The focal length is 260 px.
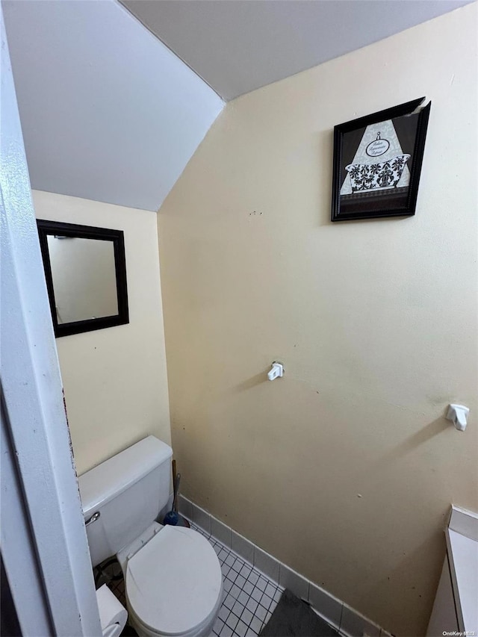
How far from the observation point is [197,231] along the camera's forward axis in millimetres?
1242

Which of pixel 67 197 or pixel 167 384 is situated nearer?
pixel 67 197

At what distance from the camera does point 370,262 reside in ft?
2.86

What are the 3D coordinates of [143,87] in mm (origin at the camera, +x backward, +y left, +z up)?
(-849, 311, 749)

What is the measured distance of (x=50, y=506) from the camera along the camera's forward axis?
367 millimetres

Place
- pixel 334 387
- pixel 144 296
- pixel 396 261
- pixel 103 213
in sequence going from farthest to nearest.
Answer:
pixel 144 296, pixel 103 213, pixel 334 387, pixel 396 261

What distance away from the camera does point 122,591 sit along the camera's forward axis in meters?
1.30

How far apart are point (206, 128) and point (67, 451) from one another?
1.23m

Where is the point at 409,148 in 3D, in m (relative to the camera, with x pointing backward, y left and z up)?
(-0.75, -0.49, 0.49)

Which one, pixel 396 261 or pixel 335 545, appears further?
pixel 335 545

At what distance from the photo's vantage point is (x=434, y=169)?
0.74 meters

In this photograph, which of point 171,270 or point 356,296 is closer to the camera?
point 356,296

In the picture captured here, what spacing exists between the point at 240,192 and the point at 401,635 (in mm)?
1860

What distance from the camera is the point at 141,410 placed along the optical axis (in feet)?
4.79

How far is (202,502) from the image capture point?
1.58 meters

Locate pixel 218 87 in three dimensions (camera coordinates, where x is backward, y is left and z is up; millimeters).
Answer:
(-971, 76, 856)

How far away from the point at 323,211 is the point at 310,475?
1071mm

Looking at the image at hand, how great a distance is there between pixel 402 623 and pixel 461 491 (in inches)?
25.9

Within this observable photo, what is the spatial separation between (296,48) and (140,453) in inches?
69.0

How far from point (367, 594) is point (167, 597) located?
0.81 m

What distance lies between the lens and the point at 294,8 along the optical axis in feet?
2.24

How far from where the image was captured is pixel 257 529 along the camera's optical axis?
1.36 meters

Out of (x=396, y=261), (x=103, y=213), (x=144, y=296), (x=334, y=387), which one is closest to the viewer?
(x=396, y=261)
